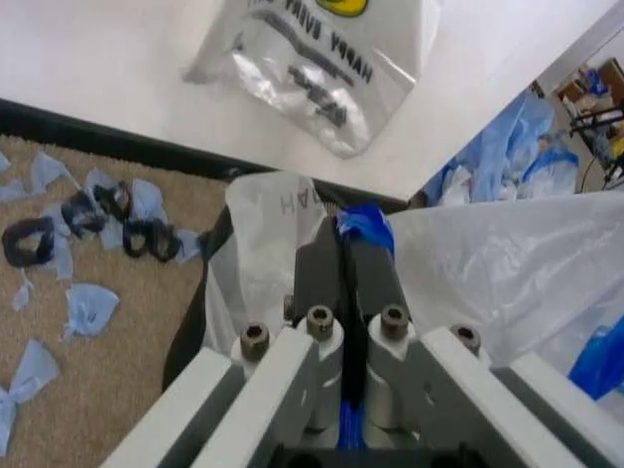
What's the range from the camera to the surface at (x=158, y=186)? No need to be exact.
56 cm
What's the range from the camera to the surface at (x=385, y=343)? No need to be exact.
9 cm
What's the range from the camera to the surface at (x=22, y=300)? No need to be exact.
41 cm
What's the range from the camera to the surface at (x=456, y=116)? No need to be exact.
70 cm
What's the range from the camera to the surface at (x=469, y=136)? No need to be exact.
77 cm
